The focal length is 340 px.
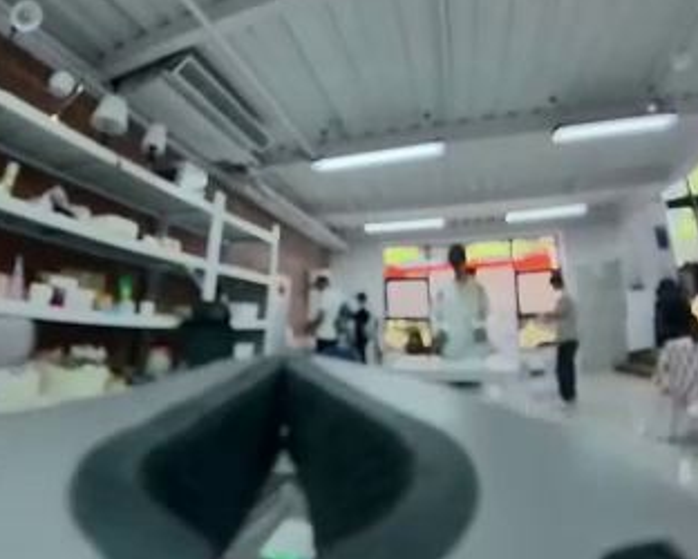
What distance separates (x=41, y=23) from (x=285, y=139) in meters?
2.430

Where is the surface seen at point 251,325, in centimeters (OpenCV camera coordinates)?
(-82.8, 41.8, 288.2)

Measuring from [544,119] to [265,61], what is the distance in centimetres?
251.1

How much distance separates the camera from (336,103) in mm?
2592

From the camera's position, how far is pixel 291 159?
10.751 ft

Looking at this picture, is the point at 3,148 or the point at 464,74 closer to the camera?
the point at 3,148

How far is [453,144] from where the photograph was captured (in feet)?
9.687

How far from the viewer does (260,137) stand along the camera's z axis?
2.626m

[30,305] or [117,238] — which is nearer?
[30,305]

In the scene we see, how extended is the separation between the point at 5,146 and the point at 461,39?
2910 millimetres

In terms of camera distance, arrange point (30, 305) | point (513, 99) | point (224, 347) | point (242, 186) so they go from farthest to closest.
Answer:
point (242, 186) > point (513, 99) > point (224, 347) > point (30, 305)

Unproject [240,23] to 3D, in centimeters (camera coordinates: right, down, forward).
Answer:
(-56.3, -139.2, 141.8)

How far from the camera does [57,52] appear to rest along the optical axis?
1.290m

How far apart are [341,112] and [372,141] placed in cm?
50.1

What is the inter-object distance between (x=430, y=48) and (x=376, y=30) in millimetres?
420

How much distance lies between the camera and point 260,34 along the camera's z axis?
1.731m

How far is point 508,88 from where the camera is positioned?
239.2 centimetres

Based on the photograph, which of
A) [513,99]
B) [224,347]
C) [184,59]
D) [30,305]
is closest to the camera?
[30,305]

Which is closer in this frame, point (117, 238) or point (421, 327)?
point (117, 238)

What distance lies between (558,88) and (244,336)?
3.493 meters

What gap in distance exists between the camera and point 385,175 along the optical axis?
411.5 cm

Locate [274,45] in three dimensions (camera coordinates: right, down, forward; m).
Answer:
(-0.468, -1.564, 1.855)

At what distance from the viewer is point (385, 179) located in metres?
4.293
